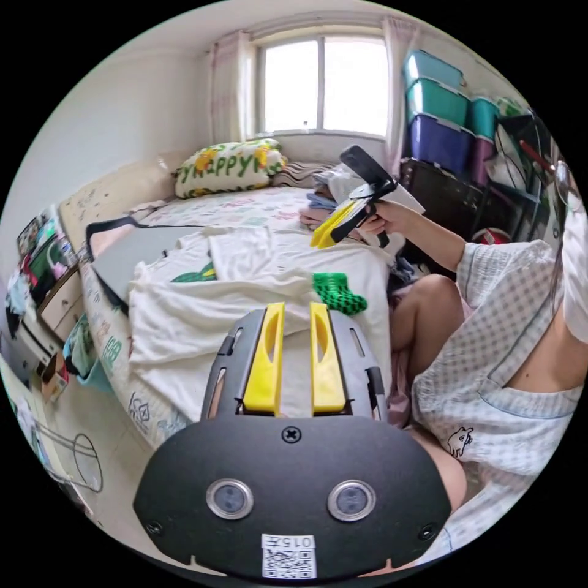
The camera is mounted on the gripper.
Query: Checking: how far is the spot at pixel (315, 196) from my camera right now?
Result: That's 25.4 in.
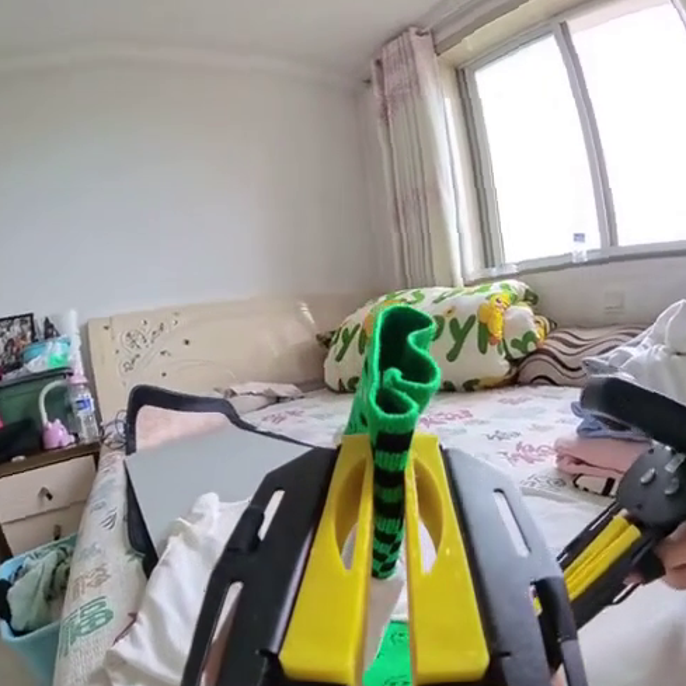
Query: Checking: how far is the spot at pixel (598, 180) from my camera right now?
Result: That's 69.4 in.
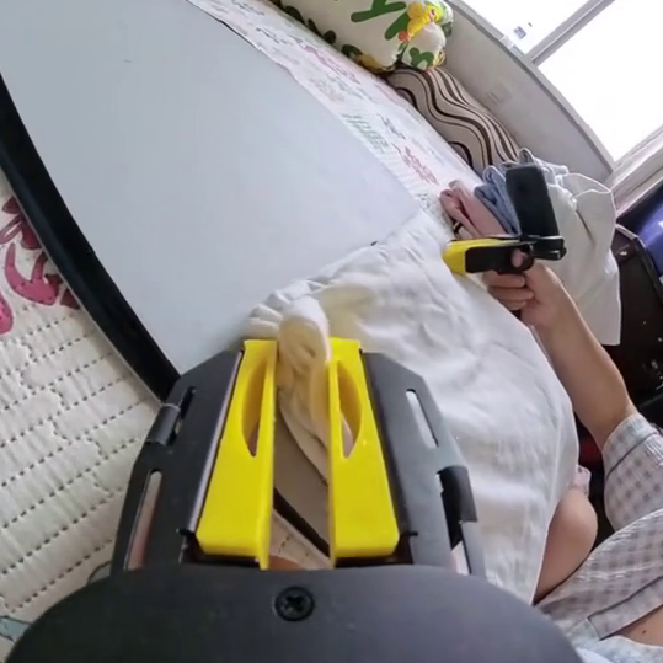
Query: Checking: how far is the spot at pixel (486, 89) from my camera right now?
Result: That's 56.7 in.
